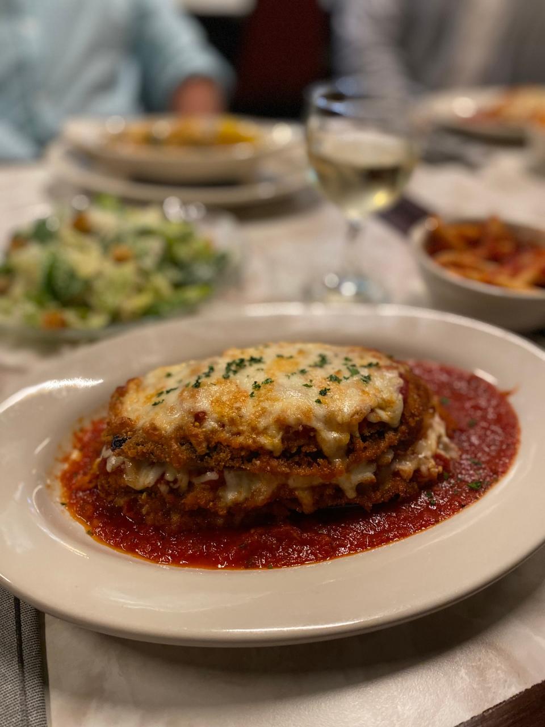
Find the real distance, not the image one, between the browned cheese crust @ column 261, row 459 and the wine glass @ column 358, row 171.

Roughly 11.8 in.

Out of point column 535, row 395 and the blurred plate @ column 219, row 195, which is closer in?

Point column 535, row 395, I think.

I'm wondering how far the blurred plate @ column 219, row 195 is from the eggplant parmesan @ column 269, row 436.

It comes to 18.0 in.

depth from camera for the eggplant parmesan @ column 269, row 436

Around 19.0 in.

